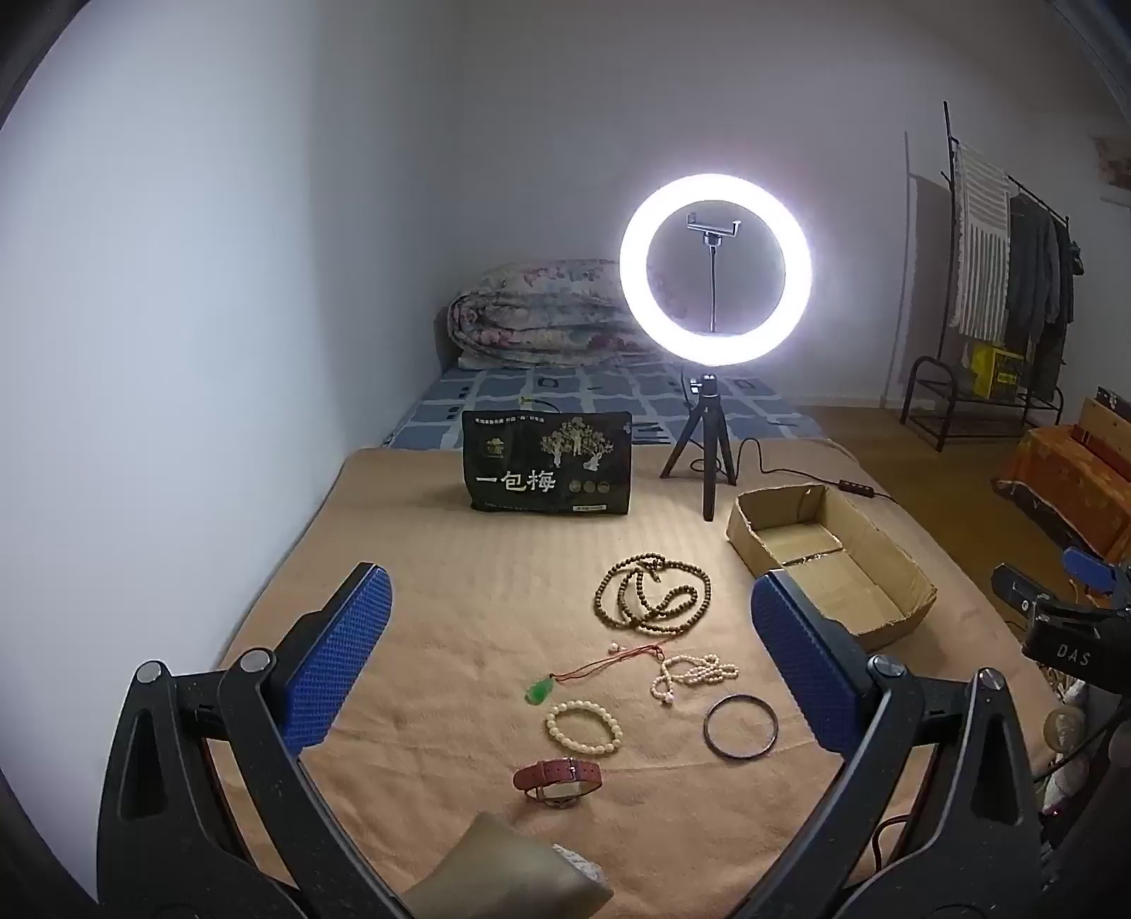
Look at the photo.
**From the camera's point of view, is the red-strap watch or the empty cardboard box farther away? Use a full sentence.**
Looking at the empty cardboard box and the red-strap watch, the one further back is the empty cardboard box.

**What's the range from the camera to the black snack bag? Use a full sentence.**
The camera is separated from the black snack bag by 595 mm.

**Judging by the image, how wide do you think the black snack bag is? Use a full sentence.**
Width-wise, the black snack bag comes in at 142 mm.

**Which has the lower depth value, the green pendant or the tripod? Use a full sentence.**
From the camera's viewpoint, the closer of the green pendant and the tripod is the green pendant.

